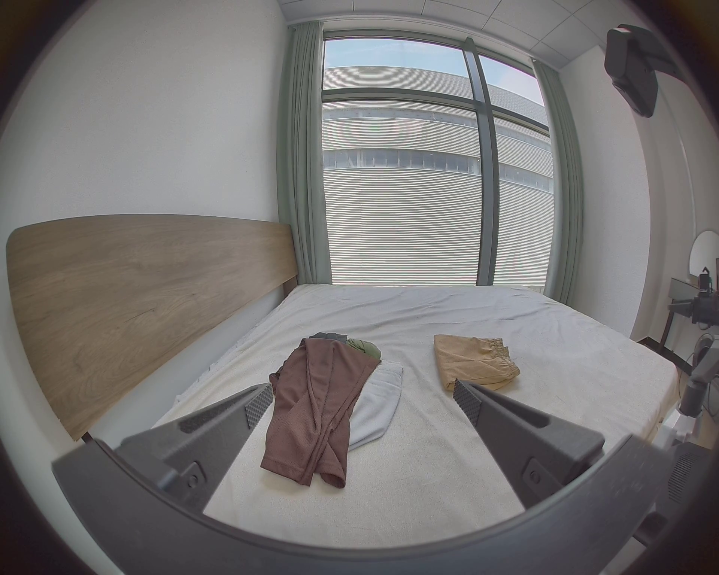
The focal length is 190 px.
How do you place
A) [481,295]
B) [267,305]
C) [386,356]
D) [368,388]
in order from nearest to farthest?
[368,388] → [386,356] → [267,305] → [481,295]

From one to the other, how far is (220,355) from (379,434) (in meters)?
0.64

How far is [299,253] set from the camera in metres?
1.43

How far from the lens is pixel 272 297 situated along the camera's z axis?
1.15 metres

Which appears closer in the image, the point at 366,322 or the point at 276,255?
the point at 366,322

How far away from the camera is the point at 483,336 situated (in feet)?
2.29

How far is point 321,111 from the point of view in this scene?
113.7 centimetres

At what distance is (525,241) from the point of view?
139.9cm

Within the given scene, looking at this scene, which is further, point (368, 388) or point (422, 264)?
point (422, 264)

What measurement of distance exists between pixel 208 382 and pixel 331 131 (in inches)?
71.68

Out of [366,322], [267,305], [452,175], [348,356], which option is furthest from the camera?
[452,175]

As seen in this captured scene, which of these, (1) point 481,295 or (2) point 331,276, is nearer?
(1) point 481,295

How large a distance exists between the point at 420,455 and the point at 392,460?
0.06m

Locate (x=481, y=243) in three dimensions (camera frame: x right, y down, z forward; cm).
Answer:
(109.5, -39.5, 154.3)

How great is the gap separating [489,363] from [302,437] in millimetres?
530

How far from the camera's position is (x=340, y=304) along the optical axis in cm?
108.5

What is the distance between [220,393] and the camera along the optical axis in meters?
0.40

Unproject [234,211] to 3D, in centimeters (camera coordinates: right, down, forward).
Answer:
(-60.2, -36.9, 80.3)

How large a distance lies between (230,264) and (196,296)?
227 mm

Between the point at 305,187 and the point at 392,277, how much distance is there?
38.70 inches

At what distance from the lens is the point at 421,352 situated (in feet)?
2.10

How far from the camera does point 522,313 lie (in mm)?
880

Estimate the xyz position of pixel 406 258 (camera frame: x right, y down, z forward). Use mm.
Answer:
(397, -243, 1586)
